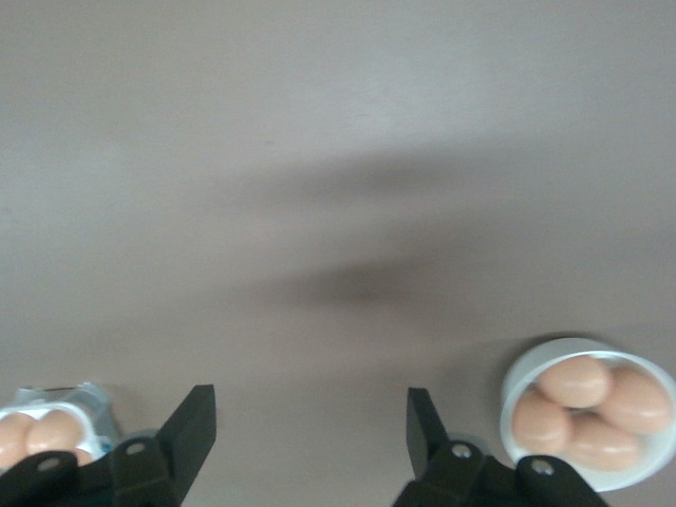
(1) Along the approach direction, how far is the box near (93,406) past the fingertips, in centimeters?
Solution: 21.1 cm
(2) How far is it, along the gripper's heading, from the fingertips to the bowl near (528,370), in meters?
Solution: 0.130 m
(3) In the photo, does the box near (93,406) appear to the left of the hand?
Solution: yes
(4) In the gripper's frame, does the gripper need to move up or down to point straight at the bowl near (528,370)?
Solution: down
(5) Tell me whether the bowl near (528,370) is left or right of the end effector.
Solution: right
